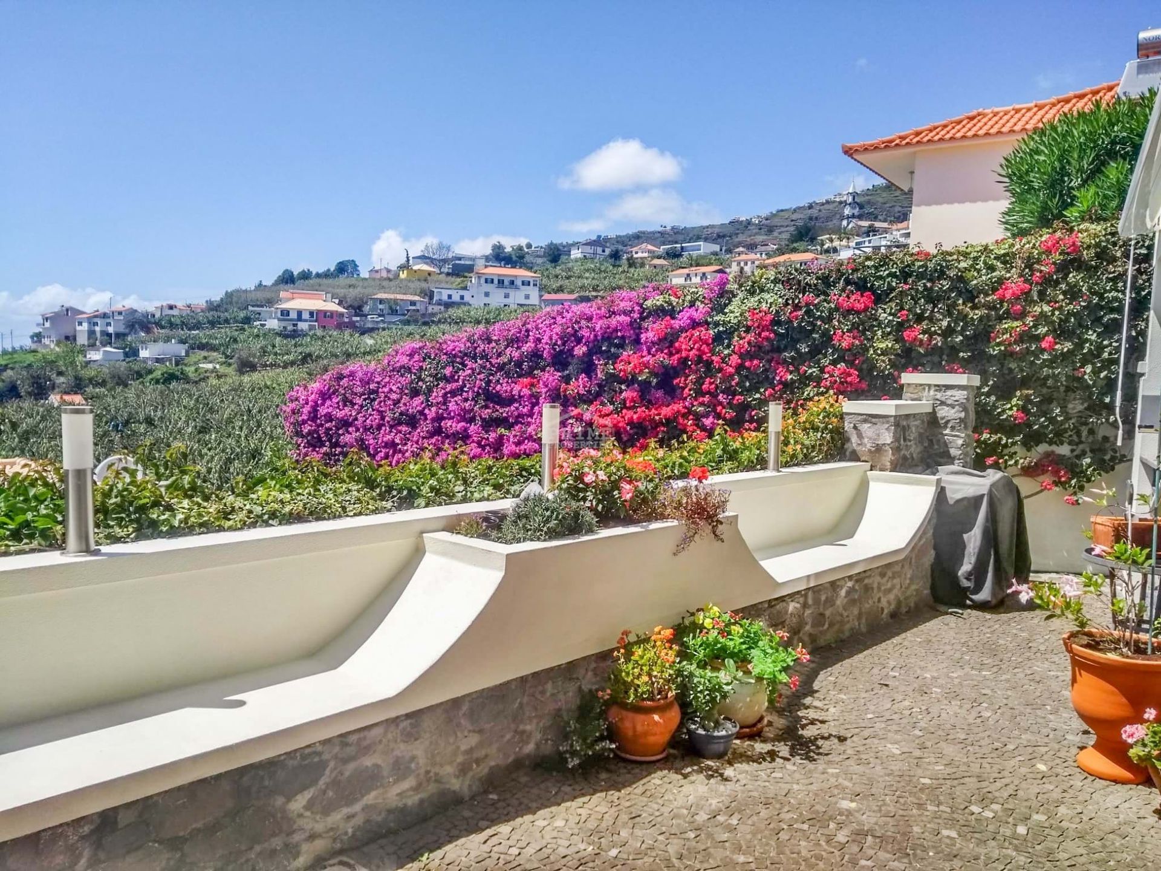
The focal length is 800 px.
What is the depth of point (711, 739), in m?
3.879
